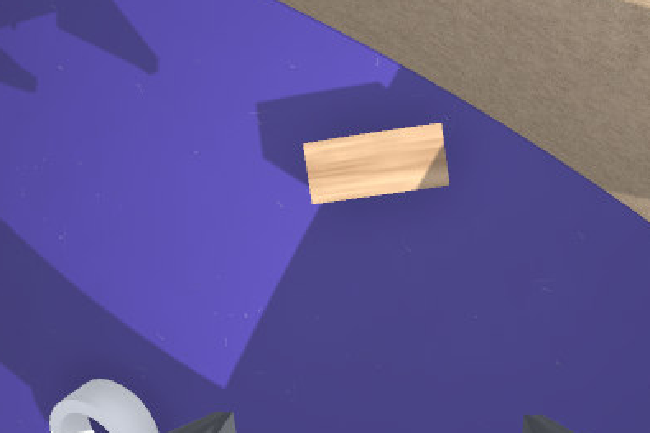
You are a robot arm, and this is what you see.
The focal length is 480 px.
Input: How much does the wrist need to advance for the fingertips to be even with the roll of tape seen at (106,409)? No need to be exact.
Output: Approximately 19 centimetres.
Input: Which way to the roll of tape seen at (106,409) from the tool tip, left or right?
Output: Left.
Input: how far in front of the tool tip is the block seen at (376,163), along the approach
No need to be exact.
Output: Approximately 17 centimetres.
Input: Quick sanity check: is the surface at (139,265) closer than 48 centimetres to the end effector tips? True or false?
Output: True.
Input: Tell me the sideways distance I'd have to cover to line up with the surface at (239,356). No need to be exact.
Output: Left: 13 centimetres.
